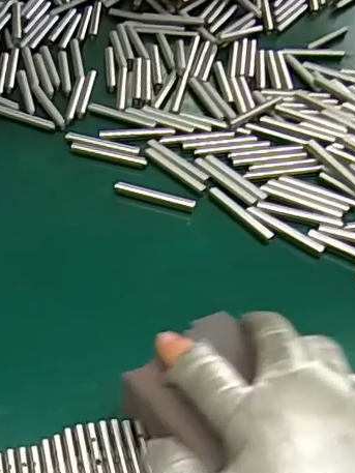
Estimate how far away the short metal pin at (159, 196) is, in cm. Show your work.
Endpoints: (113, 186), (194, 207)
True size ≈ 5.9 cm
Apparent size = √((194 - 113)² + (207 - 186)²) = 84 px
Focal length ≈ 600 px
Distance = focal length × true size / apparent size = 600 × 5.9 / 84 = 42.1 cm
